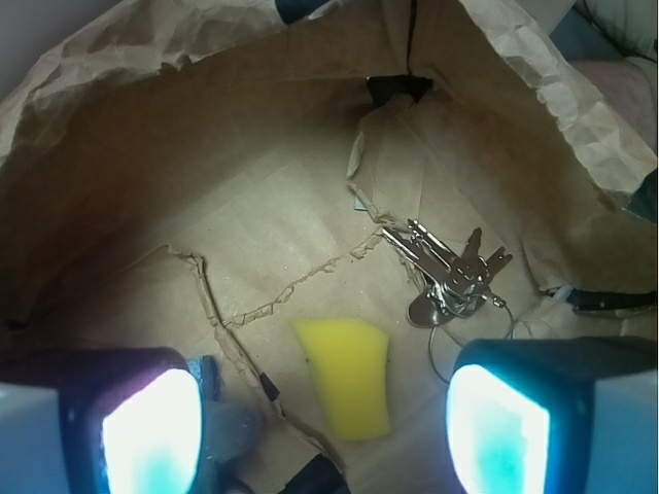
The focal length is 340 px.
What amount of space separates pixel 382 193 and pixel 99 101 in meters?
0.148

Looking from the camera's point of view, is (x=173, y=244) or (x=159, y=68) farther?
(x=173, y=244)

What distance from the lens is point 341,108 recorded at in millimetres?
209

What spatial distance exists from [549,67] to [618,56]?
559 mm

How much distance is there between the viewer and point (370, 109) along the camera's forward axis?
0.209m

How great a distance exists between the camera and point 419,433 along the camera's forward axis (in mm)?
174

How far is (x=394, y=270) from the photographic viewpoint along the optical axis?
0.195 metres

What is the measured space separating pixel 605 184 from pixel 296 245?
141 millimetres

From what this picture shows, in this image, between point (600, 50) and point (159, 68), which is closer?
point (159, 68)

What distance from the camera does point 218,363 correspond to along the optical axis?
0.176m

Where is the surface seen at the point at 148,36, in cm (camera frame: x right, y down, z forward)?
(-6.0, -7.7, 11.6)

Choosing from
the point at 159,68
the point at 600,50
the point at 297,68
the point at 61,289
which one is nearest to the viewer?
the point at 159,68

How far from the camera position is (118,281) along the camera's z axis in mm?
182

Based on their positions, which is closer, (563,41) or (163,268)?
(163,268)

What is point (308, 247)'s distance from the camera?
0.196 m

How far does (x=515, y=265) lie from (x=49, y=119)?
228mm

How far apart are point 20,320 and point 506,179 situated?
268mm

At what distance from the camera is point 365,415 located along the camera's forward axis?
5.95 inches

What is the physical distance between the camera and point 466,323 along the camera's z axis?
7.40 inches

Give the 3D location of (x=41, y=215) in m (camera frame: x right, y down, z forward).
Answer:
(-0.116, -0.015, 0.137)

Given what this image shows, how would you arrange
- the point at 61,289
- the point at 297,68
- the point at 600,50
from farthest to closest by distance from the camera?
the point at 600,50
the point at 61,289
the point at 297,68

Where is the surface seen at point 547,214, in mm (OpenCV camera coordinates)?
(125, -19, 175)

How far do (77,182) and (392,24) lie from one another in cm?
14.6
